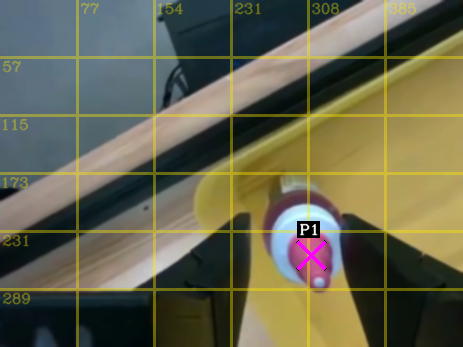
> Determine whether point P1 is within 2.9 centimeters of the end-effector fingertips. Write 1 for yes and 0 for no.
1
